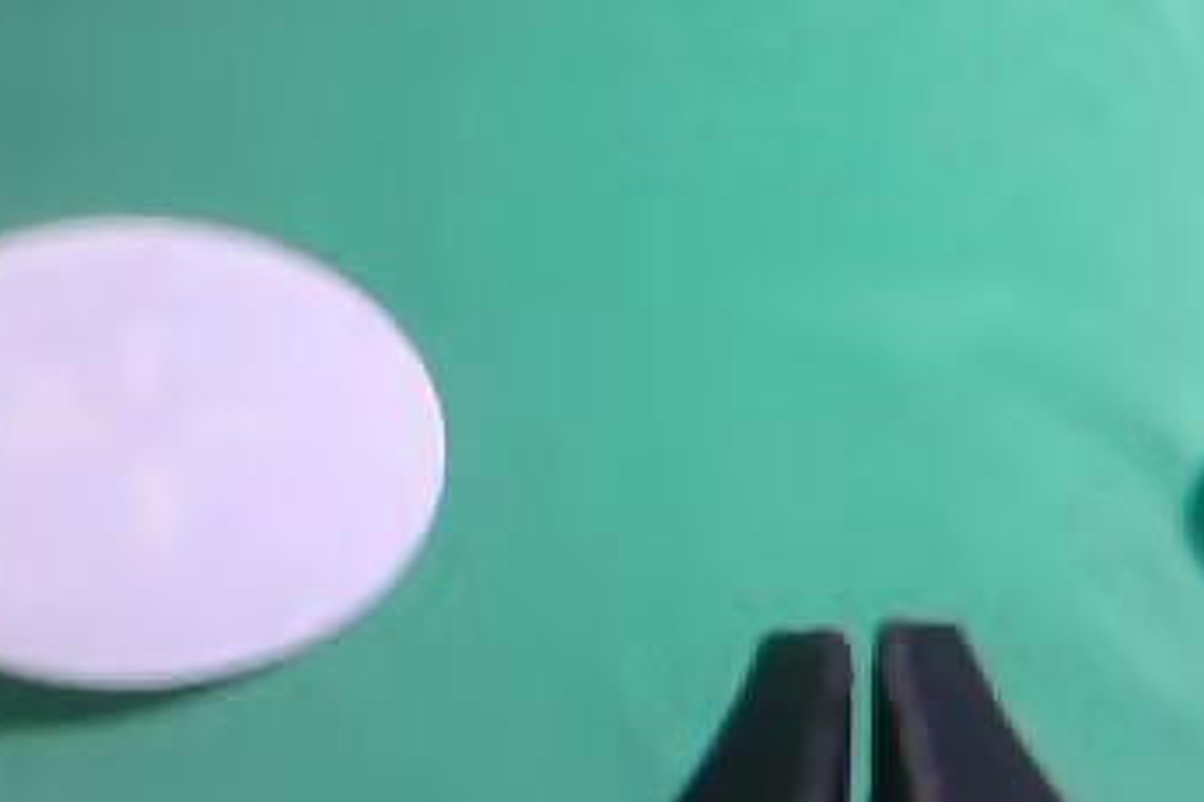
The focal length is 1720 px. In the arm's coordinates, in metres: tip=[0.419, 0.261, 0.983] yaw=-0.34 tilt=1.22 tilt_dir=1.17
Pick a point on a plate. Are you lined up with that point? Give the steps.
Plate: at (127, 446)
Spot straight below the gripper: below the image
Offset right in the image ~ -0.118 m
Offset up in the image ~ 0.172 m
Image right, in the arm's axes = (cos(yaw), sin(yaw)) = (cos(-0.34), sin(-0.34)) = (0.943, -0.333)
Image up, in the arm's axes = (-sin(yaw), cos(yaw)) = (0.333, 0.943)
Move = offset right * image right + offset up * image up = -0.118 * (0.943, -0.333) + 0.172 * (0.333, 0.943) = (-0.054, 0.201) m
Goal = tip + move = (0.419, 0.261) + (-0.054, 0.201) = (0.365, 0.462) m
Distance to move = sqrt((-0.054)**2 + 0.201**2) = 0.208 m
Lined up (within 0.02 m)? 0.208 >= 0.02, so no
